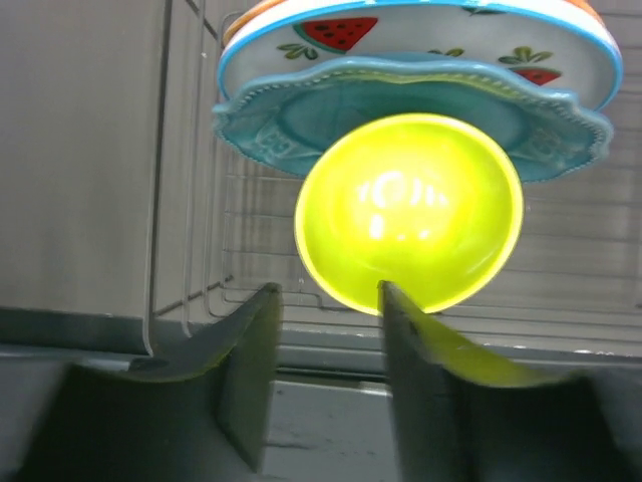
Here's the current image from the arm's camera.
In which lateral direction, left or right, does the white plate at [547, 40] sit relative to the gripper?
That's right.
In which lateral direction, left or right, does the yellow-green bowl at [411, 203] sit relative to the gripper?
That's right.
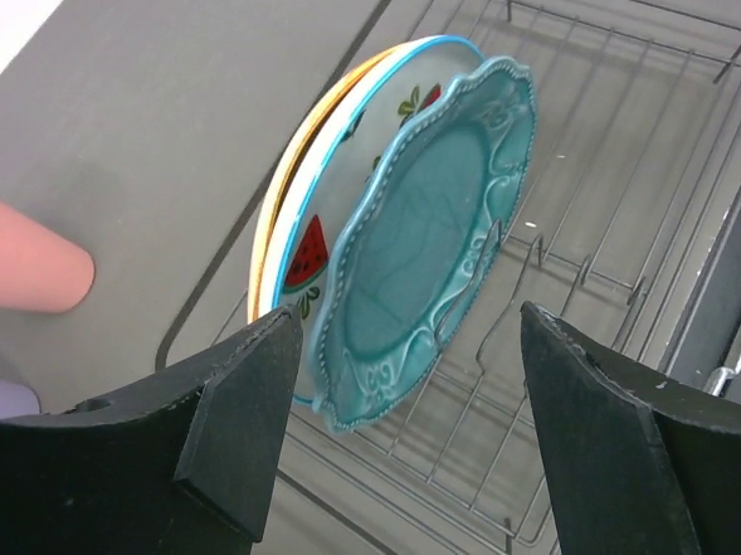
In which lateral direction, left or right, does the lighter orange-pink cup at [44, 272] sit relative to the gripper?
That's left.
